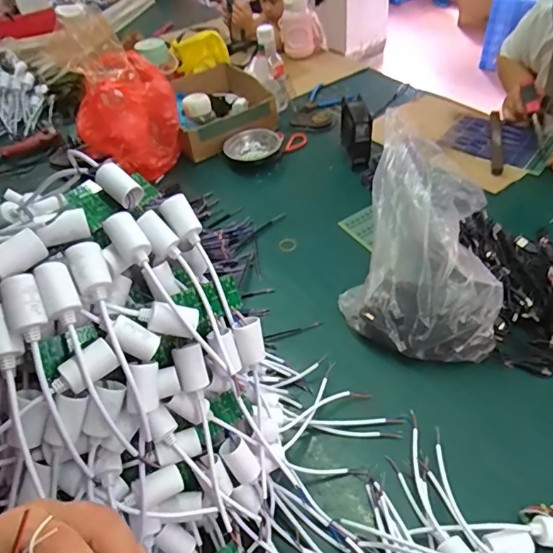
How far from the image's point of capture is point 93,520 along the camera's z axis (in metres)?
0.251

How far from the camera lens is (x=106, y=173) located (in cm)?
47.6

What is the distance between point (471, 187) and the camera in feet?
2.408

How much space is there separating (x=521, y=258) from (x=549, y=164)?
1.184 feet

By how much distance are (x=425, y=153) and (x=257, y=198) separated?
37.8 cm

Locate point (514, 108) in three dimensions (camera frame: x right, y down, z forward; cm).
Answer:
(53.2, -37.7, 107.2)

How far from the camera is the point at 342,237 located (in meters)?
0.896

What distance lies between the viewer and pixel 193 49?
1284 mm

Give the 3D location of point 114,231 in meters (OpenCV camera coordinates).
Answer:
(-0.150, -0.042, 0.443)

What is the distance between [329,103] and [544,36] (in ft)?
1.659

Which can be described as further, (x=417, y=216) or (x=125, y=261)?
(x=417, y=216)

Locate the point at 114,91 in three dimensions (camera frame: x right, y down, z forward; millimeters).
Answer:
(-341, -390, 1009)

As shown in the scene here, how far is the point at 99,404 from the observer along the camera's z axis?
411mm

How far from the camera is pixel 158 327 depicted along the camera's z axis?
1.477ft

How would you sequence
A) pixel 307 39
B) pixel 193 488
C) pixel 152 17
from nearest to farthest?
1. pixel 193 488
2. pixel 307 39
3. pixel 152 17

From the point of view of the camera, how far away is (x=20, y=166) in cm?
123.2

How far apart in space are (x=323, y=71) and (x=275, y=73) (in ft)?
1.651

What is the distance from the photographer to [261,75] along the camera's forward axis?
1.246 meters

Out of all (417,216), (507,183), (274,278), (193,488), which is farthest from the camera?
(507,183)

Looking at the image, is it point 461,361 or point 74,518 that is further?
point 461,361

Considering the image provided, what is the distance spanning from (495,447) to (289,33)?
1321mm

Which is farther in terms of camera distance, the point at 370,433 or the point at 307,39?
the point at 307,39

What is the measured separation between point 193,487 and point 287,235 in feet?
1.699
